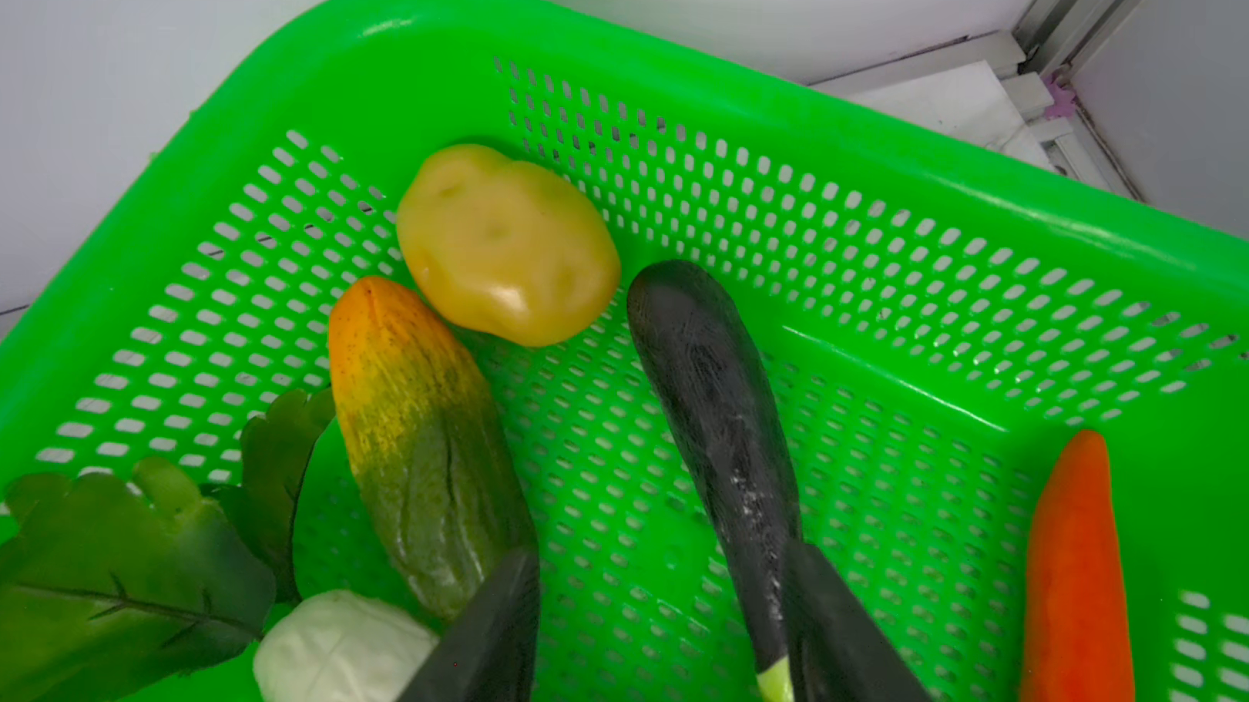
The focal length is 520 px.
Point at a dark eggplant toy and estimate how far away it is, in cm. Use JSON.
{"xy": [696, 350], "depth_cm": 18.2}
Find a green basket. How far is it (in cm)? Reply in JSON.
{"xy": [974, 307], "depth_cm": 17.3}
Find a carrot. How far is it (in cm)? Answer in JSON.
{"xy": [1076, 696], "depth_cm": 15.6}
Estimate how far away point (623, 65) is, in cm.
16.5
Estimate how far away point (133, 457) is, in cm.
16.5
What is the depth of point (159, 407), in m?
0.170
